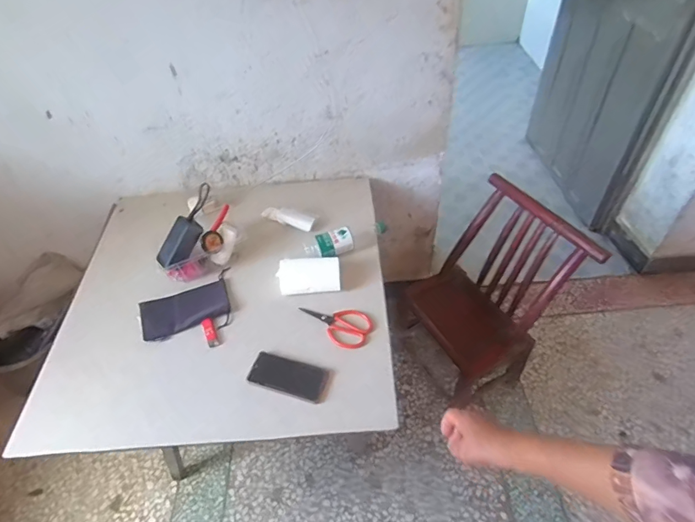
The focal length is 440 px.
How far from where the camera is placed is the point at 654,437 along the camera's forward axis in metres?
1.31

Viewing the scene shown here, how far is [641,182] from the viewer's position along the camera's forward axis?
63.15 inches

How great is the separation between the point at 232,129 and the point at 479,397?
3.651 feet

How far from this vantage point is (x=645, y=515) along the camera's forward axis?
0.40m

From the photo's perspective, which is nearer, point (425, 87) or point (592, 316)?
point (425, 87)

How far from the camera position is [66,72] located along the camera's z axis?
107.9 centimetres

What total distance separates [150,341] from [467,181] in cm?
164.6

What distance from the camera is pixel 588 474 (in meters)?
0.46

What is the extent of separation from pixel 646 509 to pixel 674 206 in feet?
4.74

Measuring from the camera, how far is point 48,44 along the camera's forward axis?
103.9 centimetres

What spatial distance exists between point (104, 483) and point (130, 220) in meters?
0.80

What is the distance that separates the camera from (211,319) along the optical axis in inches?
39.94

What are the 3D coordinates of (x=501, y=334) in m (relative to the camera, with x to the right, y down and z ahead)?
(0.457, 0.219, 1.293)

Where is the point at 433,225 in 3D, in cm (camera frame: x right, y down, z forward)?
(28.7, -11.8, 147.1)

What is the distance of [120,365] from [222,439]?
0.31 meters

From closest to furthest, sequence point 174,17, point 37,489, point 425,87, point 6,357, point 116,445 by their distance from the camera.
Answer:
point 116,445 < point 174,17 < point 425,87 < point 37,489 < point 6,357

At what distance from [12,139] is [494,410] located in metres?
1.63

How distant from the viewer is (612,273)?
1.73m

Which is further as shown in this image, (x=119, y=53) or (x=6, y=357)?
(x=6, y=357)

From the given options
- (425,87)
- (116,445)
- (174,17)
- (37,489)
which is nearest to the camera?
(116,445)

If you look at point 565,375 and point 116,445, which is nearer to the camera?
point 116,445

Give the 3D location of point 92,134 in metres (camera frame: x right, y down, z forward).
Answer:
(-0.696, -0.345, 1.191)

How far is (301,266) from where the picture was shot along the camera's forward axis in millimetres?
1052
